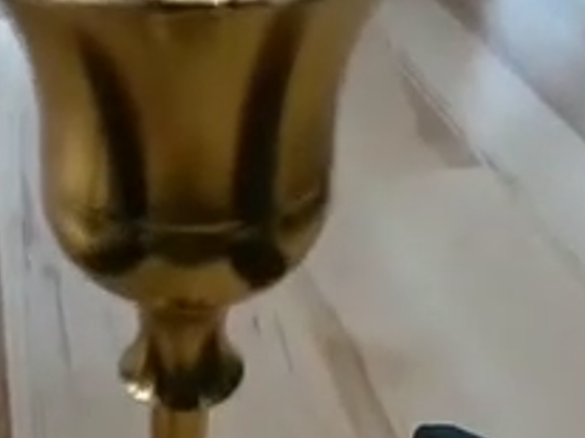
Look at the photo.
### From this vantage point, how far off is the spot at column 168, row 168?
2.6 inches.

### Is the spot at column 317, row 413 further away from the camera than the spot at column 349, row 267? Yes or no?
no

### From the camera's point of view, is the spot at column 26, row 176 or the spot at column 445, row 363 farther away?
The spot at column 26, row 176 is further away.

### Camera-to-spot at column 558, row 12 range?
19.4 inches.

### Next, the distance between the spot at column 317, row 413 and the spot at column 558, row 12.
That's roughly 12.2 inches.

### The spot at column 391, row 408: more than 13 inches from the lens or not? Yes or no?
no

